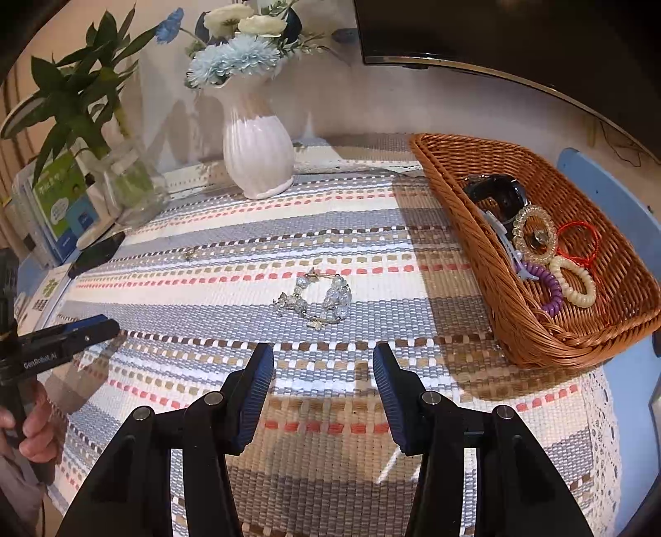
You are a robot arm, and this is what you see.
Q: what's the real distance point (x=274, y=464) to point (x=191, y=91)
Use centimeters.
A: Around 53.0 centimeters.
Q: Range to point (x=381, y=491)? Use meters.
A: Around 0.098 meters.
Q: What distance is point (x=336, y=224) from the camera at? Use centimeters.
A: Around 25.8 centimeters.
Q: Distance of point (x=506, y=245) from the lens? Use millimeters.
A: Around 148 millimeters.
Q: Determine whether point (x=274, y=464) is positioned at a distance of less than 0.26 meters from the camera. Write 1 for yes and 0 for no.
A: 1
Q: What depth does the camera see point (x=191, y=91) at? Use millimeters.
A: Around 311 millimeters.
